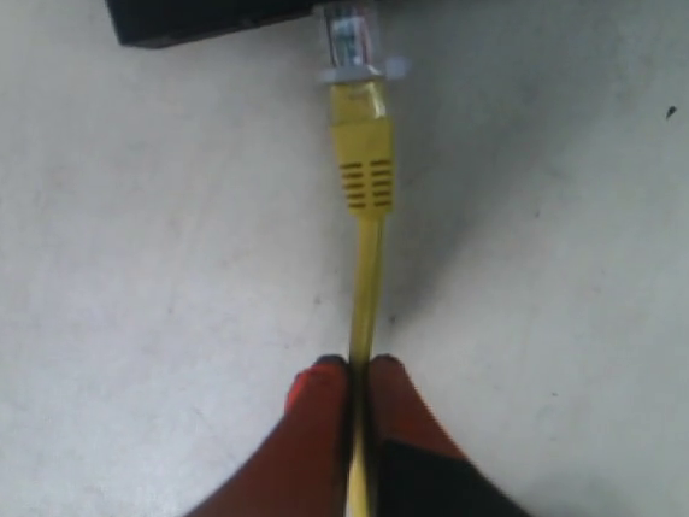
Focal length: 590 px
1. Need depth of point column 619, row 474 from the camera. Measure in inches. Answer in JSON.
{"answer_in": 6.2}
2. Could you work out the distance between point column 671, row 509 and point column 543, row 457? Measure in inches. Answer in JSON.
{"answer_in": 1.6}
3. For this photo, is point column 23, row 124 or point column 543, row 457 closer to the camera? Answer in JSON.
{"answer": "point column 23, row 124"}
4. How far away from the viewer does point column 671, row 509 sit? Measure in inches. Answer in JSON.
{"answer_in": 6.4}
